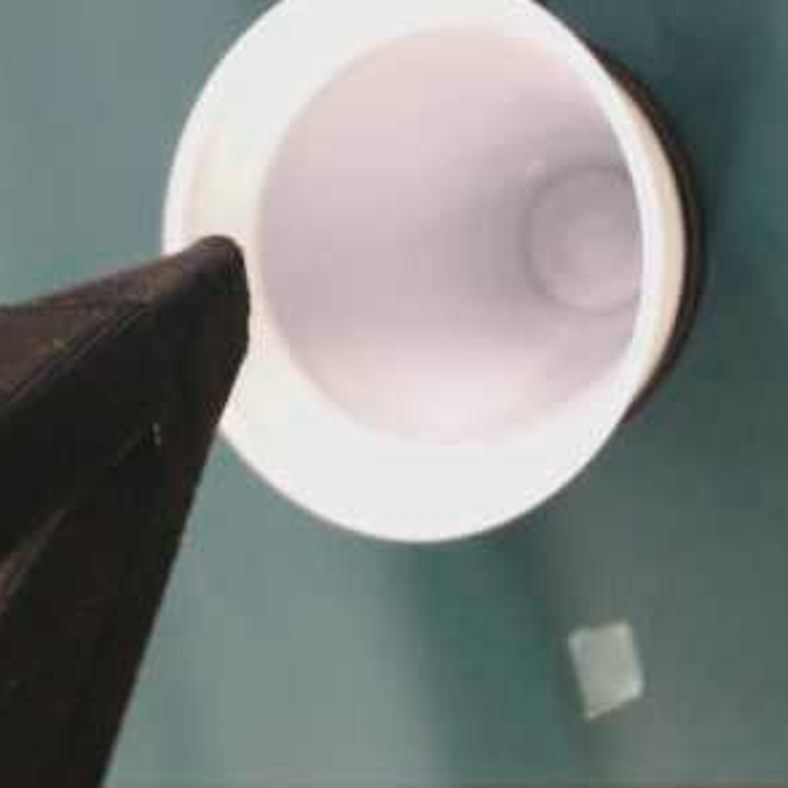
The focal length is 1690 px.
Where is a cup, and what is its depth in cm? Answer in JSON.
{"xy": [435, 269], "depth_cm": 29.2}
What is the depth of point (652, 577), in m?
0.328
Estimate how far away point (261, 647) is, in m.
0.334
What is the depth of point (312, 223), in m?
0.268
